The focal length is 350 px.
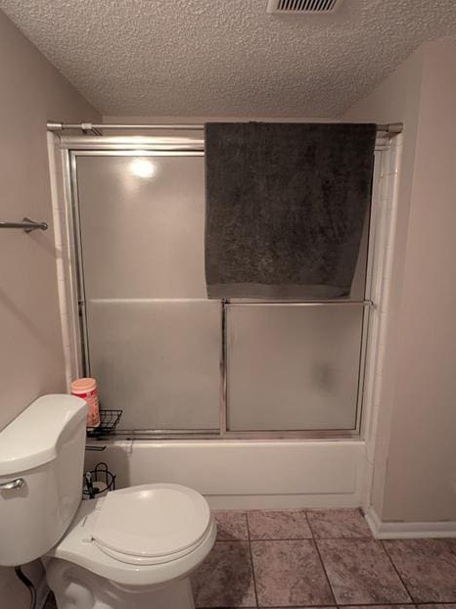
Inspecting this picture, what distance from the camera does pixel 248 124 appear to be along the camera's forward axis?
1.37m

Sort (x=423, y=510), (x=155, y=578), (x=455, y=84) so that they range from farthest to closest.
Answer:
(x=423, y=510) > (x=455, y=84) > (x=155, y=578)

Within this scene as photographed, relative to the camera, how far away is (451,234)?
138cm

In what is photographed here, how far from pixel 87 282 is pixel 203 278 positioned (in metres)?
0.54

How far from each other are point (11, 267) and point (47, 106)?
0.72 metres

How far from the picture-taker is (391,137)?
1.47 metres

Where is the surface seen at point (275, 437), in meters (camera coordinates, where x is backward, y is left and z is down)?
(-1.76, -0.24, 0.66)

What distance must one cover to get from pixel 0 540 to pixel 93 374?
77 cm

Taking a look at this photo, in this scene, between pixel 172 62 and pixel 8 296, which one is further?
pixel 172 62

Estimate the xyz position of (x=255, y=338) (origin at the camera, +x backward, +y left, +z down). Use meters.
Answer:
(-1.70, -0.13, 0.16)

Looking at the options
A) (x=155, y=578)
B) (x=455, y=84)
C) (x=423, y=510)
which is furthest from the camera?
(x=423, y=510)

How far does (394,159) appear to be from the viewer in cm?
146

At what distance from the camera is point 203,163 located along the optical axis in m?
1.52

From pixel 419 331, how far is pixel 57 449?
142 cm

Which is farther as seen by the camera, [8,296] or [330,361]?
[330,361]

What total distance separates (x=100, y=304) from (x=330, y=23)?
1405mm

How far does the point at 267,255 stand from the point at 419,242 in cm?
60

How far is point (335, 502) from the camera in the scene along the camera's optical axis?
5.91 ft

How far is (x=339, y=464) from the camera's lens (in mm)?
1755

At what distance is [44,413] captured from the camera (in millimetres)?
1167

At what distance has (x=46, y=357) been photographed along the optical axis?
4.56 ft

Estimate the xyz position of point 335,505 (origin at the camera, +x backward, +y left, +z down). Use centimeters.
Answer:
(-181, -55, 103)

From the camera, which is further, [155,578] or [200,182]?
[200,182]
